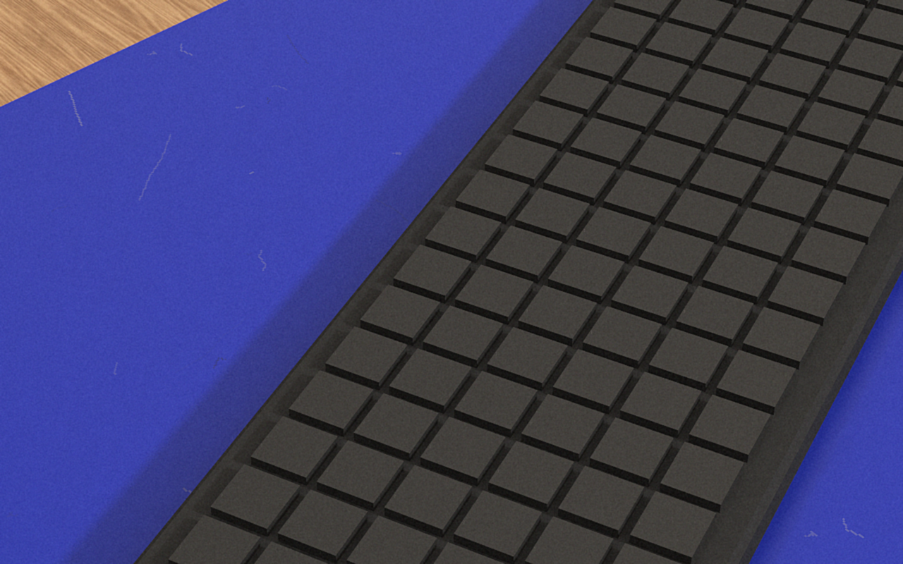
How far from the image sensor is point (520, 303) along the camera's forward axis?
56.8cm

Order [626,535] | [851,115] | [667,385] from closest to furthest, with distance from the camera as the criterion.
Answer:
[626,535] → [667,385] → [851,115]

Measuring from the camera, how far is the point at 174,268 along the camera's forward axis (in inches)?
23.71

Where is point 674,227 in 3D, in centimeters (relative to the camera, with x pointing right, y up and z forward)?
(6.3, 1.6, 59.2)

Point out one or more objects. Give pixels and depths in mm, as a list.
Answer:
- keyboard (597,310): 568 mm

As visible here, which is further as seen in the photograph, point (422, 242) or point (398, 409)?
point (422, 242)

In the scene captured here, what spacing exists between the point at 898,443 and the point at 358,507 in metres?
0.15

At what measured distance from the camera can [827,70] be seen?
0.65 meters

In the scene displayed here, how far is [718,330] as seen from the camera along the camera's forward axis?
558mm

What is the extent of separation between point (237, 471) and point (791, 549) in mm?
140

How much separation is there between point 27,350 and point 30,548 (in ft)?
0.24

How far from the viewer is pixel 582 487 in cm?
51.5

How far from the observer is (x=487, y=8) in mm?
703

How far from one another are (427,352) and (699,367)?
72 mm

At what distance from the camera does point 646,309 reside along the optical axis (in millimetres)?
564

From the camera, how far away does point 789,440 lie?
531mm

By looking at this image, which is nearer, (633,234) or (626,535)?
(626,535)

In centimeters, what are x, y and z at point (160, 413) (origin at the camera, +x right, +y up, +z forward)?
(-7.8, -3.5, 55.8)
